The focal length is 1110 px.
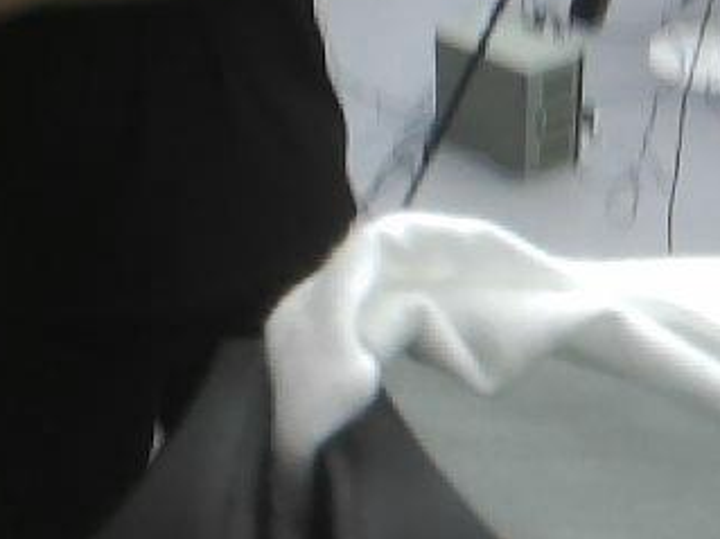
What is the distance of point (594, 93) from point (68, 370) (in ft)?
7.03

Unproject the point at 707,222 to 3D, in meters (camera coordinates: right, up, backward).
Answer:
(0.686, 0.099, -2.277)

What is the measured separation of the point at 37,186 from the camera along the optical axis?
77.7 cm

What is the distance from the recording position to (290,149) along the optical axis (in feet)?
2.75

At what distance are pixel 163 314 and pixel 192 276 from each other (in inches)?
1.51

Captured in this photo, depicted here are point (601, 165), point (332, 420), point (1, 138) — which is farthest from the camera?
point (601, 165)

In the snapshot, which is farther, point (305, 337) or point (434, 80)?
point (434, 80)

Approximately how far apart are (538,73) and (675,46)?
74.6cm

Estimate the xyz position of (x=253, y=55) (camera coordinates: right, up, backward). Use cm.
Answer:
(-7.6, 15.4, -78.7)

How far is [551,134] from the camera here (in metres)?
2.42

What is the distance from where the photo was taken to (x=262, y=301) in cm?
88.4

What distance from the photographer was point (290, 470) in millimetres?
103

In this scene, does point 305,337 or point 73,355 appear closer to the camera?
point 305,337

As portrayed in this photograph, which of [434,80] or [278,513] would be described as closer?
[278,513]

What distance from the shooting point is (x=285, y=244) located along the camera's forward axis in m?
0.87

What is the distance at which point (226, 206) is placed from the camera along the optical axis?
82.8 cm

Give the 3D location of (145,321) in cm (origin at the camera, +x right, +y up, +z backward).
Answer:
(-16.3, -4.0, -85.3)

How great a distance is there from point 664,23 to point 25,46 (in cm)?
264.8

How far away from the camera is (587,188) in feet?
7.92

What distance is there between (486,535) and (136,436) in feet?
2.90

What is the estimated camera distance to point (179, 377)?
917 millimetres

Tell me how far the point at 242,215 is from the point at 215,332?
0.344ft

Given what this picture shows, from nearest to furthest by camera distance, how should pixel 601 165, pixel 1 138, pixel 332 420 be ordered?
pixel 332 420 < pixel 1 138 < pixel 601 165
